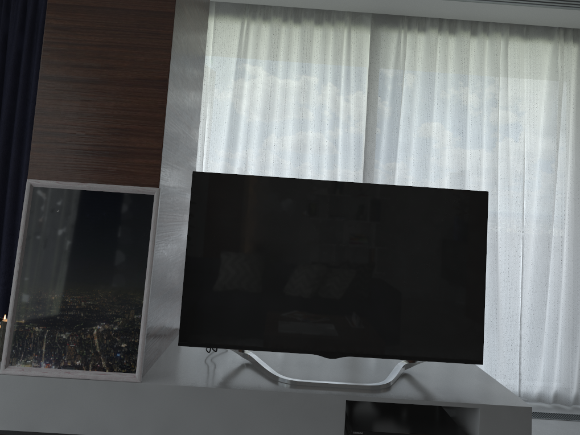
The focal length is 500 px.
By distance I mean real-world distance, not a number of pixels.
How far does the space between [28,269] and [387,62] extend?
2.59m

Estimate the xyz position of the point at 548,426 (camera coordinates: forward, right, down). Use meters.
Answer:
(3.10, 1.53, 1.23)

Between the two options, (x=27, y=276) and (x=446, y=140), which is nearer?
(x=27, y=276)

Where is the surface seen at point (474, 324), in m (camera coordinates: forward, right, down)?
(2.09, 0.75, 0.43)

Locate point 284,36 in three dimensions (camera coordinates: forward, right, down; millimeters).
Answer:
(3452, -40, -1274)

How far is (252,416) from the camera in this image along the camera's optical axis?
1865mm

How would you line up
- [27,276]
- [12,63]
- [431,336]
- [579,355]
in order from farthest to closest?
[579,355], [12,63], [431,336], [27,276]

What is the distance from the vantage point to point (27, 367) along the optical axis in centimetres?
186

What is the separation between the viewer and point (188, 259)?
2.06 metres

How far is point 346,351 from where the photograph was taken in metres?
2.08

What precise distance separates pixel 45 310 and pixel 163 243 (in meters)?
0.49

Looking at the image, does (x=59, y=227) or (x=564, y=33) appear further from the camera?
(x=564, y=33)

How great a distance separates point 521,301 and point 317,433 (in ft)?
7.03

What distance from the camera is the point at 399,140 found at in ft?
11.3

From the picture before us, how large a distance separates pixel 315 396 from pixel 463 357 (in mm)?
655

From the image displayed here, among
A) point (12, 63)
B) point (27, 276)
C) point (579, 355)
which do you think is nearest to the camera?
point (27, 276)

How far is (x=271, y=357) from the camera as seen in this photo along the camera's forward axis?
7.56ft

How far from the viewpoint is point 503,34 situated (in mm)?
3437

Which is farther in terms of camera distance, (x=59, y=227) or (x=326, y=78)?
(x=326, y=78)

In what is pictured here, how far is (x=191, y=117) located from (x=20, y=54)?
67.3 inches

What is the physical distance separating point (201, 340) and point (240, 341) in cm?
16

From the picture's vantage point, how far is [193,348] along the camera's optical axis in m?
2.36

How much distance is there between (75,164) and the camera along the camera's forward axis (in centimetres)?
190
